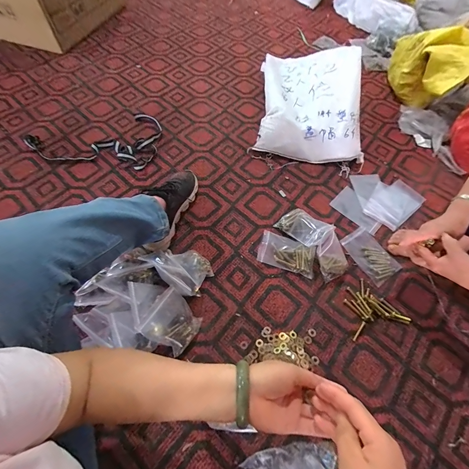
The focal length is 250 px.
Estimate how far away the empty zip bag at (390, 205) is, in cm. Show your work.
Endpoints: (375, 187), (412, 214)
Physical size ~ 14.3 cm
Size in the image = sqrt((412 - 375)**2 + (214 - 187)**2) = 46 px
Distance = focal length * physical size / size in the image = 250 * 14.3 / 46 = 77.7 cm
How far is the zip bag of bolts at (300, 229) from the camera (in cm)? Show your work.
Endpoints: (281, 217), (324, 238)
Physical size ~ 12.9 cm
Size in the image = sqrt((324 - 281)**2 + (238 - 217)**2) = 48 px
Distance = focal length * physical size / size in the image = 250 * 12.9 / 48 = 67.2 cm
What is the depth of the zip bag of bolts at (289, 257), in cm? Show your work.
Endpoints: (259, 244), (313, 263)
Physical size ~ 15.3 cm
Size in the image = sqrt((313 - 259)**2 + (263 - 244)**2) = 57 px
Distance = focal length * physical size / size in the image = 250 * 15.3 / 57 = 67.1 cm
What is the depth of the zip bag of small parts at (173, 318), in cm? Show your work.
Endpoints: (183, 297), (150, 341)
Physical size ~ 11.6 cm
Size in the image = sqrt((183 - 150)**2 + (341 - 297)**2) = 55 px
Distance = focal length * physical size / size in the image = 250 * 11.6 / 55 = 52.7 cm
